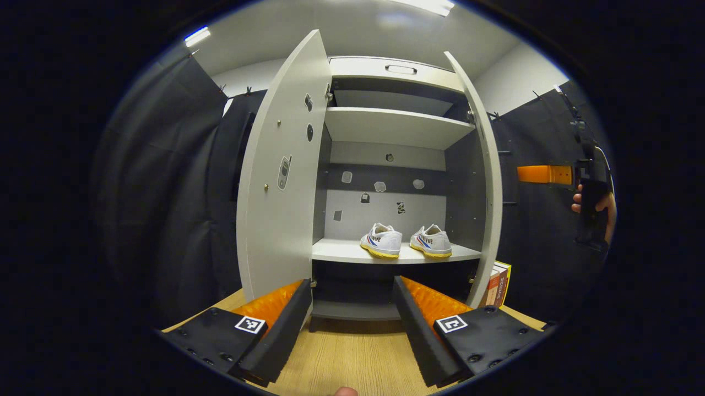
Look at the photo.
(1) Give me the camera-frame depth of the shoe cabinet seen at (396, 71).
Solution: around 41.3cm
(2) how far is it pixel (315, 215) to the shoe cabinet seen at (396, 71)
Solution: around 60.0cm
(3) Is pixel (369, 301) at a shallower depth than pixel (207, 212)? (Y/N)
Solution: Y
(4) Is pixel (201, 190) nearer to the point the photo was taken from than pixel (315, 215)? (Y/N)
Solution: N
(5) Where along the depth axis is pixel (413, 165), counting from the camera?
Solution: around 67.8cm
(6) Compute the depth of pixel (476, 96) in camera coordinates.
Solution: around 34.6cm
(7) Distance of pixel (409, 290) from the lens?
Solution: around 11.6cm
